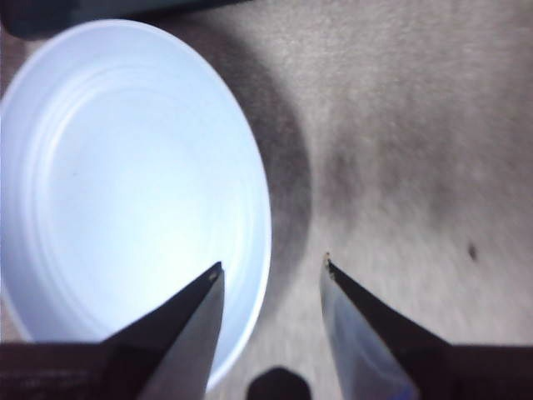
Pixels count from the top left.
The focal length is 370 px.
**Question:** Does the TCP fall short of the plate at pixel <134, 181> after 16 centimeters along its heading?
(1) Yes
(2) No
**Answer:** 2

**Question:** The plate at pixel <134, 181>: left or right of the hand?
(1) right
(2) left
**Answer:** 2

